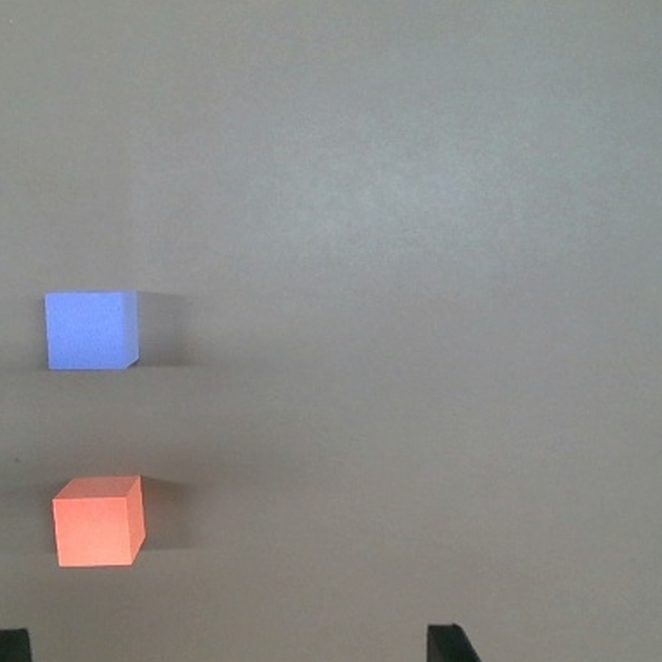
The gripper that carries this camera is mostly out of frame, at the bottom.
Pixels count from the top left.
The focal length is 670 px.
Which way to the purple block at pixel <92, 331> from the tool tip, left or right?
Left

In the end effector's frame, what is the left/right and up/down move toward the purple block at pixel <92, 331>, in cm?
Left: 12.6 cm and up: 6.6 cm

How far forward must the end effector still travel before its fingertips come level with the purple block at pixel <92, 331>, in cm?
36.5 cm

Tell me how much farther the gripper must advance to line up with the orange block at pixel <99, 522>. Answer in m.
0.380 m

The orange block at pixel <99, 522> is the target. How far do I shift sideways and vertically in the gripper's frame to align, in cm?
Left: 12.9 cm and down: 9.0 cm

